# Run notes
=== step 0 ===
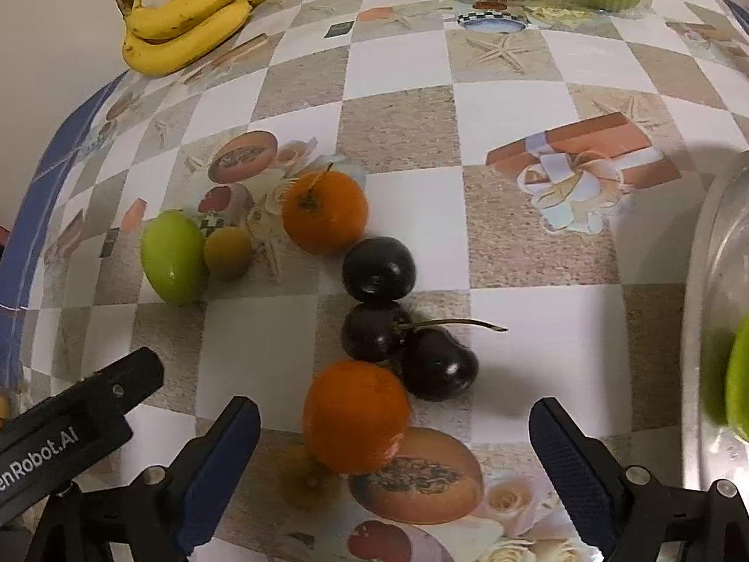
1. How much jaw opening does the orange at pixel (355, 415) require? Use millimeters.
approx. 35 mm
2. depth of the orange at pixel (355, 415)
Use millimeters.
approx. 107 mm
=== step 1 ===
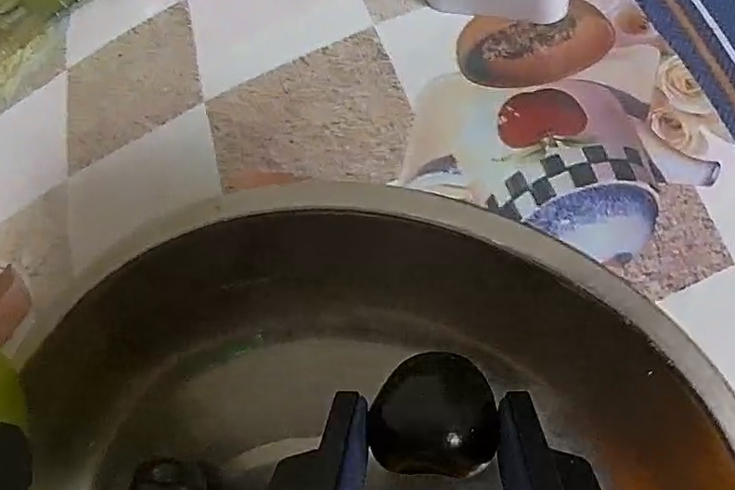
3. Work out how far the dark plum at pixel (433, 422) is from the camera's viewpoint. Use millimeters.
approx. 110 mm
